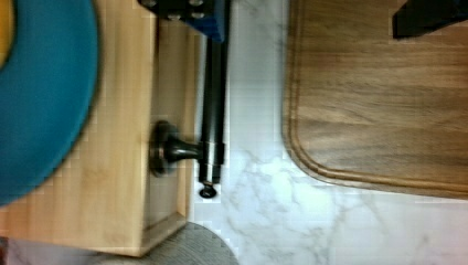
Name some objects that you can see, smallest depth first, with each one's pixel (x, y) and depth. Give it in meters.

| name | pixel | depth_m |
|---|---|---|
| yellow object | [3, 23] | 0.257 |
| wooden drawer | [104, 197] | 0.265 |
| blue plate | [48, 80] | 0.267 |
| gray round mat | [194, 244] | 0.327 |
| brown wooden tray | [364, 107] | 0.346 |

